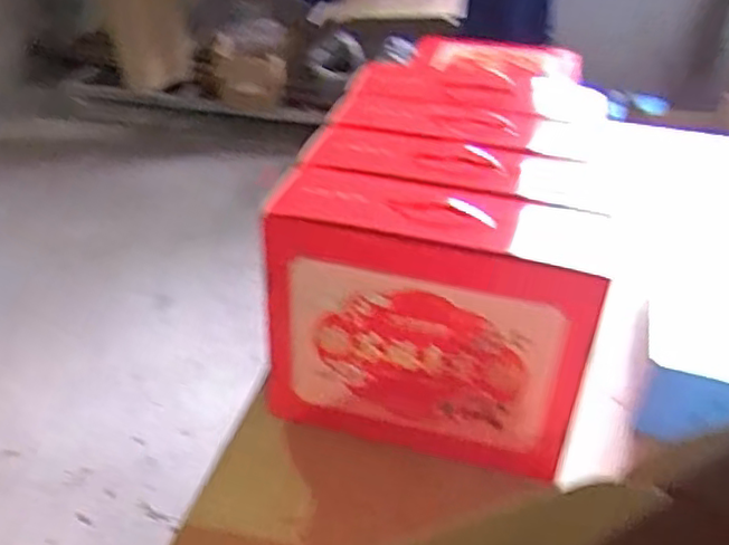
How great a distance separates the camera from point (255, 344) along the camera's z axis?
2.012 meters

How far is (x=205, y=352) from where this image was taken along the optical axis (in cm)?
199.7

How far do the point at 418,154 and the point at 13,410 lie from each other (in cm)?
140.2

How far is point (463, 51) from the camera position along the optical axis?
4.389 ft

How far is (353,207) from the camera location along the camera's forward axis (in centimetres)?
72.5

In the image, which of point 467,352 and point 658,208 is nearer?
point 467,352

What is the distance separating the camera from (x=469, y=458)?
0.807m

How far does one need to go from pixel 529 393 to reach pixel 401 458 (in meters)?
0.176

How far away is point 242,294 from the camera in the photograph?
215.2 cm

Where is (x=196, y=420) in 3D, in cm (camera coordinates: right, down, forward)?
(-41.3, 36.3, 178.6)

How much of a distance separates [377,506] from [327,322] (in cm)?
20.8

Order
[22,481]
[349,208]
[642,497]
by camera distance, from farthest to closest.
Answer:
[22,481] → [349,208] → [642,497]

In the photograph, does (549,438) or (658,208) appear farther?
(658,208)

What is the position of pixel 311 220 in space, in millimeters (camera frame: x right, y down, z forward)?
(-52, -50, 707)

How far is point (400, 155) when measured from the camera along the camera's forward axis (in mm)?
821

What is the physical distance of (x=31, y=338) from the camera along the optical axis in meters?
2.050

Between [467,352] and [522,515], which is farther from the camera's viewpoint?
[467,352]

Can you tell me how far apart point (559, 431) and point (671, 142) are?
3.501 feet

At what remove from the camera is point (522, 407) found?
74.6cm

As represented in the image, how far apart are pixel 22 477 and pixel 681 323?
139.6cm

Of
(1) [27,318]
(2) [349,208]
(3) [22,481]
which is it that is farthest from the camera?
(1) [27,318]

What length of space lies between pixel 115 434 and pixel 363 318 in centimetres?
122.8

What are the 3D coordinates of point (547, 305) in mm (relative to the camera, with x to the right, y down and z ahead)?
(169, 31, 674)
